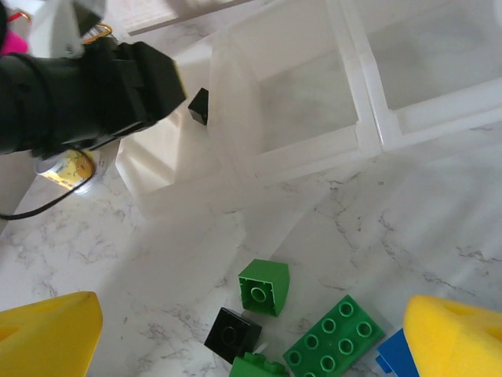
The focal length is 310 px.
> Which side, left or right, should the arm veer to deliberately nudge the green plate at 336,342?
Right.
> To grab the green plate at 336,342, should the gripper move toward the left or right side of the image?
Right.
